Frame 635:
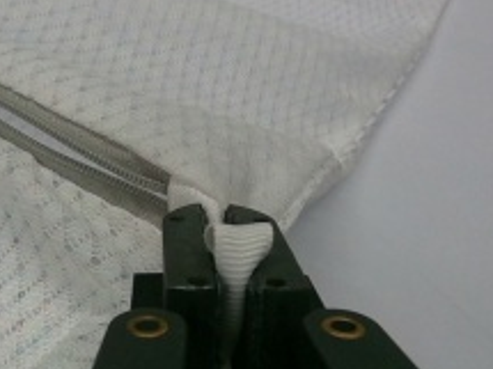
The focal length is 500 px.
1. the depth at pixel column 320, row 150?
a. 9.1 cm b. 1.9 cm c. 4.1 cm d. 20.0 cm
d
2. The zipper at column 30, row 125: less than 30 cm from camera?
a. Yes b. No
a
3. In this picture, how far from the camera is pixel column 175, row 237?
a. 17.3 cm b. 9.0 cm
b
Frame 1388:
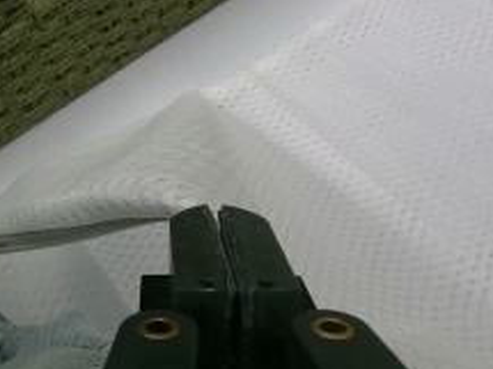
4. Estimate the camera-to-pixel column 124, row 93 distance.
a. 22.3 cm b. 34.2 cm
b
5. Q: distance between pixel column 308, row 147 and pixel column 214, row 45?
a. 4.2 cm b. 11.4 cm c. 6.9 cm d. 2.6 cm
b
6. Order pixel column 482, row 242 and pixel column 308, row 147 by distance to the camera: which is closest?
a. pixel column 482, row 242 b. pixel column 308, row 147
a
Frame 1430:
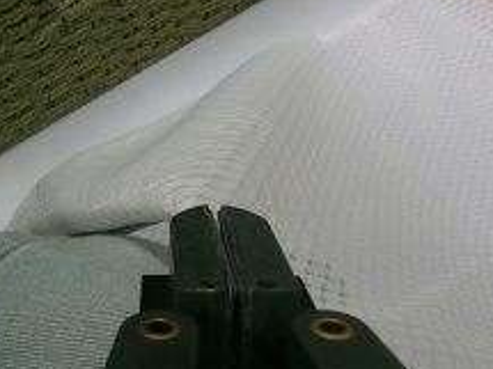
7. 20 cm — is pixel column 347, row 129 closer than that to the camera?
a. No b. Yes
a
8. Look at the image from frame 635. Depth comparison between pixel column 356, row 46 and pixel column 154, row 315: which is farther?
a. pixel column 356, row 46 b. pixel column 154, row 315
a
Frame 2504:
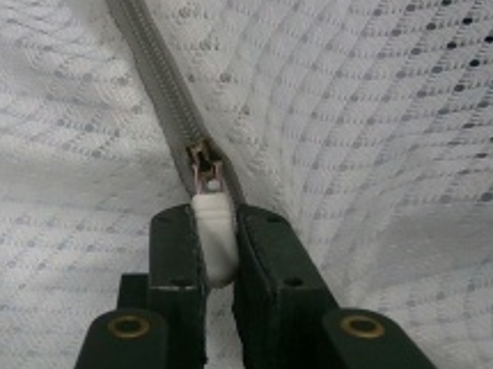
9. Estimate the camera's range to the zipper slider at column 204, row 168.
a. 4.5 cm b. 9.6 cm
b
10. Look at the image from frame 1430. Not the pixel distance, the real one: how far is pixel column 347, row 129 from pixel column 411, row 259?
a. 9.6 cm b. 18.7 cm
a
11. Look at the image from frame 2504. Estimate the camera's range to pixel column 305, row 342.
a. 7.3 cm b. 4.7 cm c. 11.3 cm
a
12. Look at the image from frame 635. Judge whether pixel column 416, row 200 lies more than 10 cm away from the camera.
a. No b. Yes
b
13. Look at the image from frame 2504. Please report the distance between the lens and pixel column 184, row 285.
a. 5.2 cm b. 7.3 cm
b
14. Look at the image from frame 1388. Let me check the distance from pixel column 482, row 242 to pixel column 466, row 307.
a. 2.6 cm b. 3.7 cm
b
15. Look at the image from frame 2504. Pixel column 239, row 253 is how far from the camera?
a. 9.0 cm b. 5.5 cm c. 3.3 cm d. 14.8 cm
a
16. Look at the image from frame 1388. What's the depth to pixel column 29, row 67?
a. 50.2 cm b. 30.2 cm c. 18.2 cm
b
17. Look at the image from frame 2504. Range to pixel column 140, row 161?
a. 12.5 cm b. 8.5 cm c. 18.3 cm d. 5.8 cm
a
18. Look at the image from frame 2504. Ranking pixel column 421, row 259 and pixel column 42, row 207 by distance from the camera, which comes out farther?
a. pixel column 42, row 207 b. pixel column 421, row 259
b
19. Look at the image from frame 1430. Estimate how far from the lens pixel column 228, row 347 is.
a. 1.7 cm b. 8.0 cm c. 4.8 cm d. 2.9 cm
b
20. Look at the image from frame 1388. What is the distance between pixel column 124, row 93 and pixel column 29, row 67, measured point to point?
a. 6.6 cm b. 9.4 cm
a
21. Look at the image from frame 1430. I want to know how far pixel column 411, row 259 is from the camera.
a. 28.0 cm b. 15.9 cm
a
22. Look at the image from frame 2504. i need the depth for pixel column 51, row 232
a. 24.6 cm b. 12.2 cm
b
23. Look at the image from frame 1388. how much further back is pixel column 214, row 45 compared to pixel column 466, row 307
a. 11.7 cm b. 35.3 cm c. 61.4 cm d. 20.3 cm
a
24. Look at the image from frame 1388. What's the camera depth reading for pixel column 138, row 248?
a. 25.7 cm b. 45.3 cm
a
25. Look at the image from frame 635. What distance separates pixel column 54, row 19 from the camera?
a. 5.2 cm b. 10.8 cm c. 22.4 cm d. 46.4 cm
c
